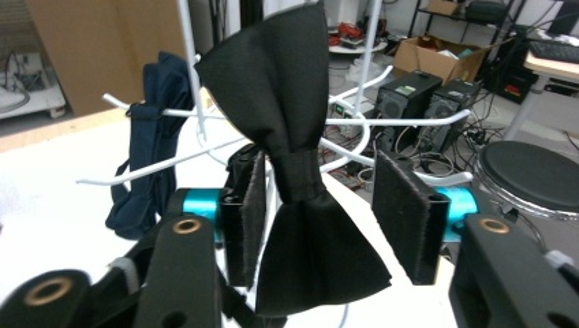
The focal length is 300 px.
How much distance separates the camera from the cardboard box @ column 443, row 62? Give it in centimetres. 217.2 cm
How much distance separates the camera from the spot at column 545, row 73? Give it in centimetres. 97.3 cm
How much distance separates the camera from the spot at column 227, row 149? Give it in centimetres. 50.0 cm
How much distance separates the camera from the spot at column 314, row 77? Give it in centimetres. 9.8 cm
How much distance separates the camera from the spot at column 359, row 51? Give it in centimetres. 273.3 cm
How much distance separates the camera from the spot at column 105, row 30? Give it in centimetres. 168.4 cm
